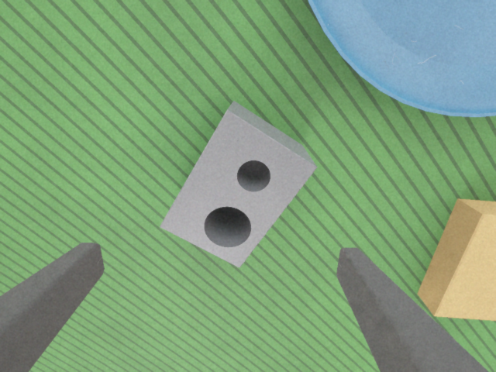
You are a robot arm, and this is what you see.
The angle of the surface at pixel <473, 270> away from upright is 90 degrees.
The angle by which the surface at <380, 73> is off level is 31 degrees.
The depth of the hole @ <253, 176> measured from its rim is 21 millimeters.
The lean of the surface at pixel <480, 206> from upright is 0 degrees.
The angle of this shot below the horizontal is 67 degrees.
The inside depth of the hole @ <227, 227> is 39 millimeters.
